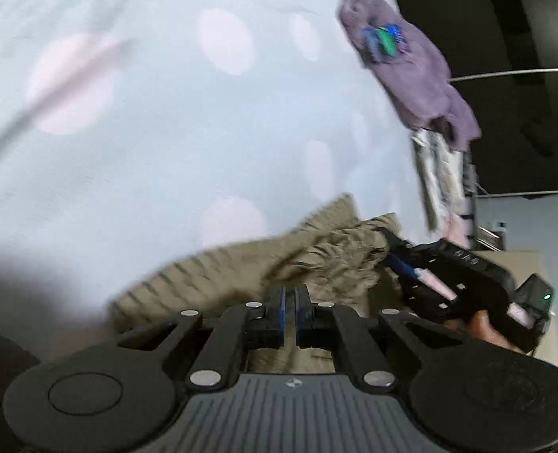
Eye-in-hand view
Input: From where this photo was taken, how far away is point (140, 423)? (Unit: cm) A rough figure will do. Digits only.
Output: 4
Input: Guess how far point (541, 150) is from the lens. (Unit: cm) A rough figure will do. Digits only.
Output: 141
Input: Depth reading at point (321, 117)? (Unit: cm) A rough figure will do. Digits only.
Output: 35
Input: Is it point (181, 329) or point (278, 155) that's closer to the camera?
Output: point (181, 329)
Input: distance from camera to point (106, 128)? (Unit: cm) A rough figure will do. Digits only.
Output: 16
